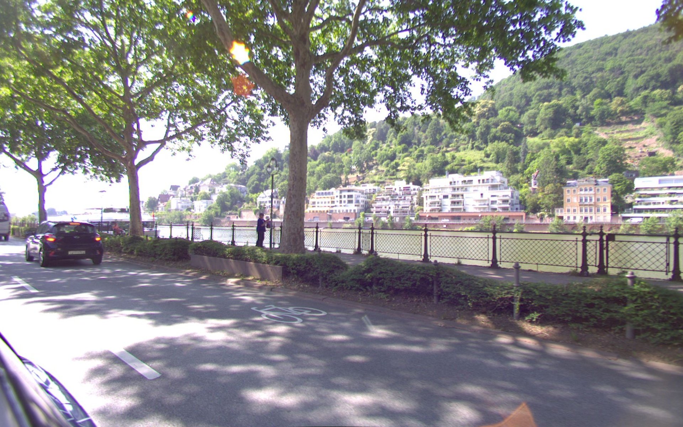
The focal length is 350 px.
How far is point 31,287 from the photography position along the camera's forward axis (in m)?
7.78

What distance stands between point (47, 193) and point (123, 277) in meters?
36.3

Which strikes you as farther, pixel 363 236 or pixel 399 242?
pixel 363 236

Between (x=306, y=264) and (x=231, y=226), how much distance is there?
13400 millimetres

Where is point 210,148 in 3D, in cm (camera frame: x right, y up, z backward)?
(-1016, 506, -2875)

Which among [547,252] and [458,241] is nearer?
[547,252]

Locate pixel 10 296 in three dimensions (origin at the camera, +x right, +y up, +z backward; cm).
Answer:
(-632, -158, -687)

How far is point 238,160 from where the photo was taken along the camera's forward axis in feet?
90.0

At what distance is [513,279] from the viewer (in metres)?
8.73

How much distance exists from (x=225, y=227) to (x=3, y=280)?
39.3ft

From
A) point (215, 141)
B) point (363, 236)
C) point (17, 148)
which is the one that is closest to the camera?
point (363, 236)

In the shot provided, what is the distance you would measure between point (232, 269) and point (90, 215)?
68054 millimetres

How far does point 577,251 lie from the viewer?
9.43m

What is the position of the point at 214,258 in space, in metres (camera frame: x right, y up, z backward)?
(-3.54, -1.30, -10.36)

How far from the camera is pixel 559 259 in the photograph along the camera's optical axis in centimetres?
969

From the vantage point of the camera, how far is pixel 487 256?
11.0m

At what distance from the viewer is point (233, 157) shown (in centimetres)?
2700

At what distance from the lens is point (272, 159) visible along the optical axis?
1445 cm

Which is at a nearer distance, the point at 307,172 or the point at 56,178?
the point at 307,172

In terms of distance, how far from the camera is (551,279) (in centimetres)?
860

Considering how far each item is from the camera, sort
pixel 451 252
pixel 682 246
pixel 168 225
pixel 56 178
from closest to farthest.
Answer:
pixel 682 246 → pixel 451 252 → pixel 168 225 → pixel 56 178

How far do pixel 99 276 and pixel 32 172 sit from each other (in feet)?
116

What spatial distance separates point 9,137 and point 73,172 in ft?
43.2
